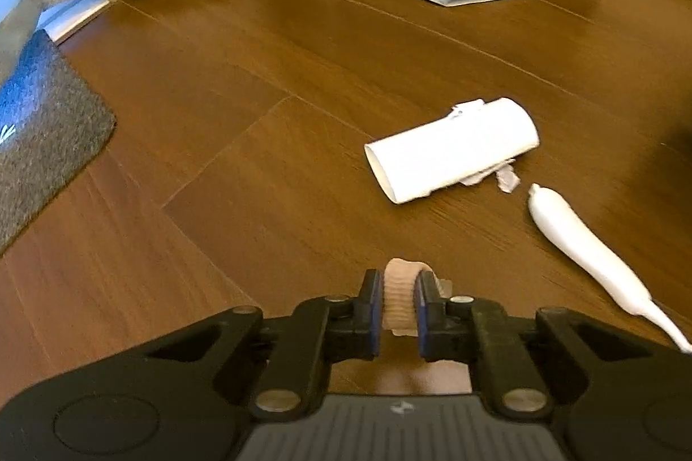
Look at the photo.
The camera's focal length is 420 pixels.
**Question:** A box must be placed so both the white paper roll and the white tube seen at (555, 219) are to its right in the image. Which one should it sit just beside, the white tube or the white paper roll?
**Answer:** the white paper roll

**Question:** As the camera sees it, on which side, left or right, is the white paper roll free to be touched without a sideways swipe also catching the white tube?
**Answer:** left

